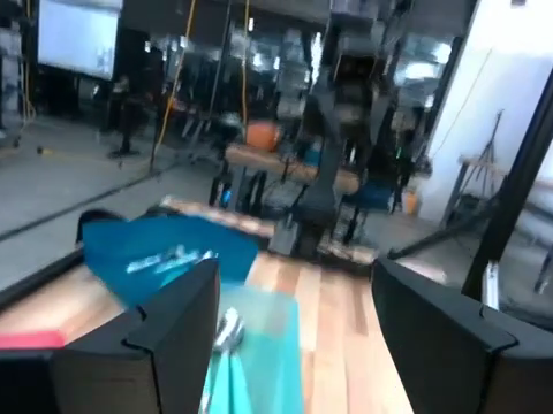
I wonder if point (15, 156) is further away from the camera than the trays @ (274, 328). Yes.
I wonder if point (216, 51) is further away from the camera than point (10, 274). Yes.
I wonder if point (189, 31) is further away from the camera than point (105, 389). Yes.
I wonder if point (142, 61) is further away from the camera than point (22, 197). Yes.
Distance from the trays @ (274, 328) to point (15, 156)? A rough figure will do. 4.0 m.
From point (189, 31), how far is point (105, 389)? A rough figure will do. 4.7 m.
